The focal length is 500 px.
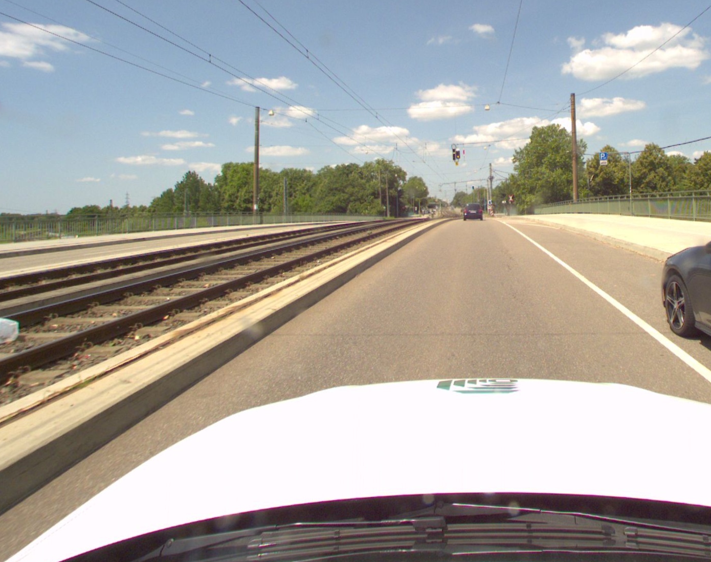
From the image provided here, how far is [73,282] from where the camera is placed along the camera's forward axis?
9830mm

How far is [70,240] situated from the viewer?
2794cm

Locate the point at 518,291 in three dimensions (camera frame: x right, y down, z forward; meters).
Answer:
(2.58, 0.20, 7.60)

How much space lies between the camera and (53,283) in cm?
944

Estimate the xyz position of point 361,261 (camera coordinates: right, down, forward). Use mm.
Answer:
(211, -407, 10726)

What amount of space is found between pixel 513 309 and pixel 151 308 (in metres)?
4.35

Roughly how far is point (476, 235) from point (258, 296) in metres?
14.2

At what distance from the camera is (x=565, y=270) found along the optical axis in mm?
9416

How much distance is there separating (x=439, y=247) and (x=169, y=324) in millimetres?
9773

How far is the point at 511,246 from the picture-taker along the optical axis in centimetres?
1435

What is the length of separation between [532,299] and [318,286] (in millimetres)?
3243

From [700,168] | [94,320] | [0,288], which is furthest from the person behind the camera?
[700,168]

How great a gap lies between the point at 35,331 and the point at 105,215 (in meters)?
27.6

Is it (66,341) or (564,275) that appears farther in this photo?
(564,275)

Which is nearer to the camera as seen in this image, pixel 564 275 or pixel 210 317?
pixel 210 317

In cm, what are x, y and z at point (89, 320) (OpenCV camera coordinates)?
(-303, 39, 701)

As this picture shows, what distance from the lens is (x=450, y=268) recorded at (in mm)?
10398

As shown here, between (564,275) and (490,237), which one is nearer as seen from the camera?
(564,275)

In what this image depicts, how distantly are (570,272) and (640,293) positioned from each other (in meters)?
2.24

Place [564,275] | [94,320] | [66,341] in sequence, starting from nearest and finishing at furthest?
[66,341], [94,320], [564,275]

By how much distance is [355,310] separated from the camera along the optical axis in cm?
704

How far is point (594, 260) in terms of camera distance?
34.5ft

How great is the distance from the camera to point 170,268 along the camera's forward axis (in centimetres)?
1063
